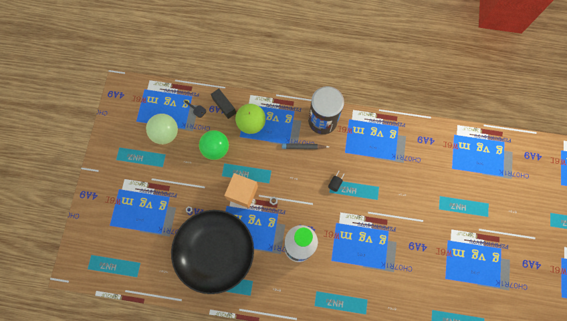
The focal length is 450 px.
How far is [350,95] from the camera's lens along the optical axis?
1.977m

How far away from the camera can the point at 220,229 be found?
0.963 m

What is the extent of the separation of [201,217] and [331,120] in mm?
338

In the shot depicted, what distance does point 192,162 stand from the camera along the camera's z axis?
1006mm

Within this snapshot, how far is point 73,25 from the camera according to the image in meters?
2.062

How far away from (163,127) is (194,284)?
331 mm

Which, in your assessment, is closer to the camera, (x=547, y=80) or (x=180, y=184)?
(x=180, y=184)

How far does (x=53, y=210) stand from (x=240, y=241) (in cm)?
122.4

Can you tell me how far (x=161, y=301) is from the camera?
3.047 feet

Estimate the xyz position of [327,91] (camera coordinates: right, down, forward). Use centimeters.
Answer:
(8.9, -14.0, 91.9)

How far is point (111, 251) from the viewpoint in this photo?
955mm

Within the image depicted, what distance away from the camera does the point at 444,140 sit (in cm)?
102.1

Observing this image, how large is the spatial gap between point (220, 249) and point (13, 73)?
1.593m

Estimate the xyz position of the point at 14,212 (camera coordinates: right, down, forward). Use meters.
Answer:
(-1.090, 0.210, 1.839)

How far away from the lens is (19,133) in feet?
6.322

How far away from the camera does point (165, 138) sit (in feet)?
3.182

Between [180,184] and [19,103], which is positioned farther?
[19,103]

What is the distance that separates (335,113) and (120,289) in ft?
1.873

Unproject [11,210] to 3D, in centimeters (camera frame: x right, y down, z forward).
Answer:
(-110.2, 20.2, 184.1)

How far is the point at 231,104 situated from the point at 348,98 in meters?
1.052
